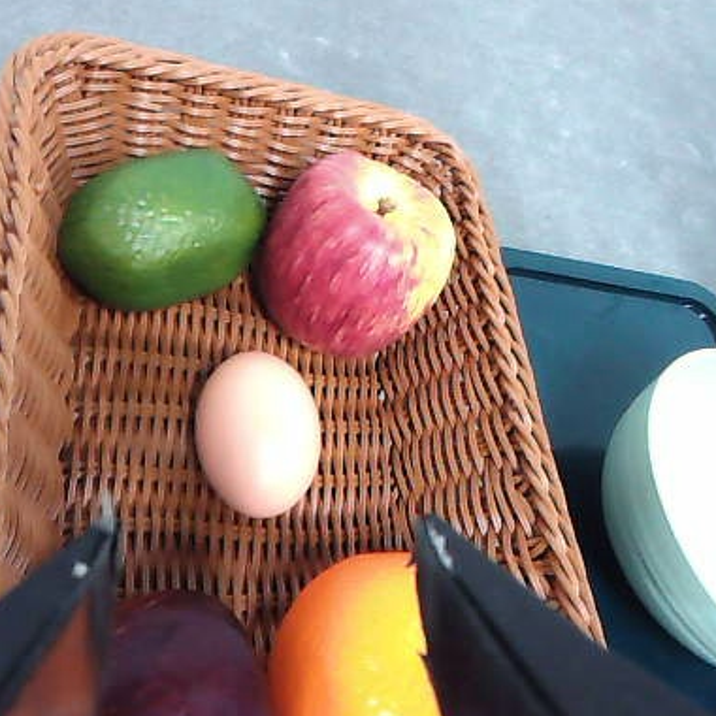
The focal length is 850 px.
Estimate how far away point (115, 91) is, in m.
0.328
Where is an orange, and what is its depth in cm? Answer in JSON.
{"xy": [368, 690], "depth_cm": 23.1}
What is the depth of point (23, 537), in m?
0.241
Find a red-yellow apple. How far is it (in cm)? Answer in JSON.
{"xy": [355, 251], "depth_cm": 29.9}
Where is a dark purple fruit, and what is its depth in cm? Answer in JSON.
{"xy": [189, 705], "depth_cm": 20.9}
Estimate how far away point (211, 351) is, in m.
0.335
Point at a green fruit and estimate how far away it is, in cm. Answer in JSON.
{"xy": [161, 227], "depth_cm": 29.1}
